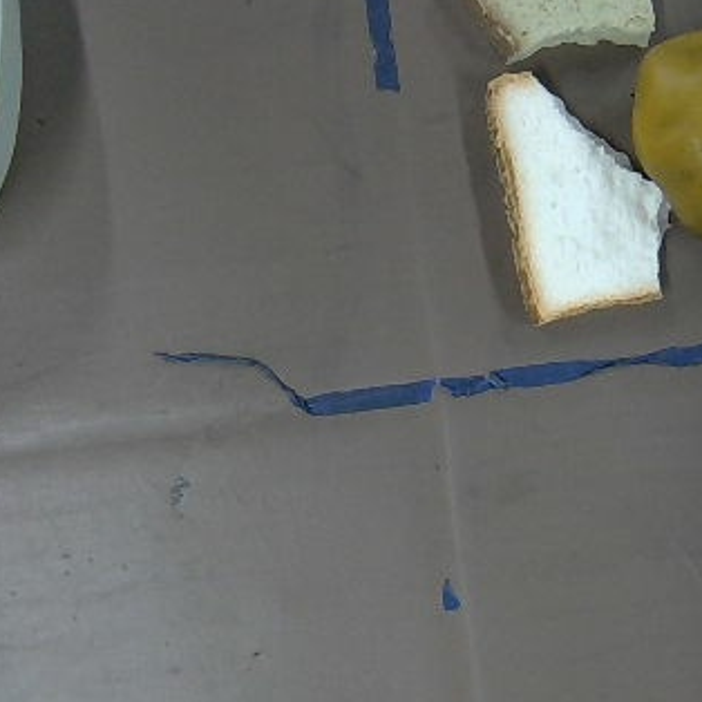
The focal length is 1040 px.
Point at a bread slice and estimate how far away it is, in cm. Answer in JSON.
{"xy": [586, 217], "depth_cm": 45.4}
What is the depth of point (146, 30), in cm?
45.4
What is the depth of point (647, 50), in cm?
46.3
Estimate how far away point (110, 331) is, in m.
0.463
